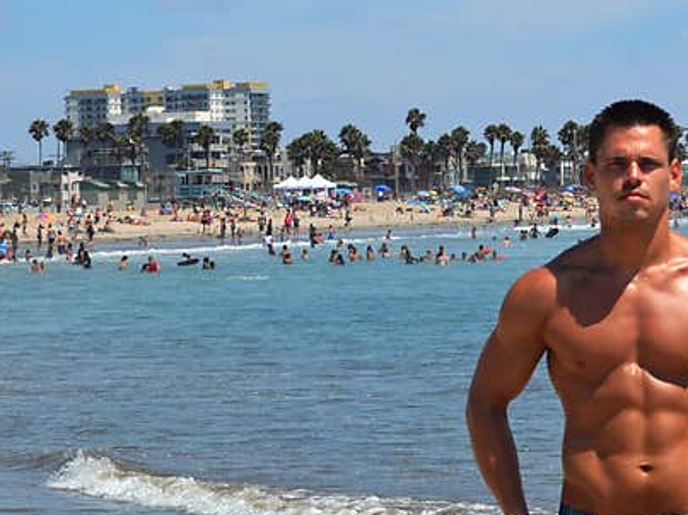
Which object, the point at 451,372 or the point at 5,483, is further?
the point at 451,372

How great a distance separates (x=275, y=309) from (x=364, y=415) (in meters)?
30.4

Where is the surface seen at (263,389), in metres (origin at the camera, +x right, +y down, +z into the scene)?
(-1.25, 2.06, 28.56)

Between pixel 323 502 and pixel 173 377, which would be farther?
pixel 173 377

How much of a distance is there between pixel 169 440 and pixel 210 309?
108 feet

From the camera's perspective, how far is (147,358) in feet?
117

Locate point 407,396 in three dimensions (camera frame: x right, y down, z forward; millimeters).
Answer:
(930, 2048, 26989)

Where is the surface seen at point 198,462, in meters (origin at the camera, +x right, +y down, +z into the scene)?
(-1.54, 2.19, 19.53)

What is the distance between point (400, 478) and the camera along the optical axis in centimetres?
1769

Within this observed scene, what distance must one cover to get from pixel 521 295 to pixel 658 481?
54cm

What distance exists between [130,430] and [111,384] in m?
7.10

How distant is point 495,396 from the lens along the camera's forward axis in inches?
173

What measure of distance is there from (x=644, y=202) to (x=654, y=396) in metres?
0.45

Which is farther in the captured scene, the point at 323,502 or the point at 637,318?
the point at 323,502

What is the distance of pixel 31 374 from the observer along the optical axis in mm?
32041

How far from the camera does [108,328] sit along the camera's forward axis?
45.9 metres

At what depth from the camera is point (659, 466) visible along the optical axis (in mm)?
4240

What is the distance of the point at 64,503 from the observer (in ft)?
55.0

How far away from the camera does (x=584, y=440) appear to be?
4.33 m

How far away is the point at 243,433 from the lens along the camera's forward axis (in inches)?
871

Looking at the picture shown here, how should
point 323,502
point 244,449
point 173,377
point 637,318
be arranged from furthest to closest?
point 173,377 → point 244,449 → point 323,502 → point 637,318

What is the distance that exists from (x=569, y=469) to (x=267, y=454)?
15772 millimetres

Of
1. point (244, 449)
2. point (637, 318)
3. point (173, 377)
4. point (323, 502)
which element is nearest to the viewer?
point (637, 318)
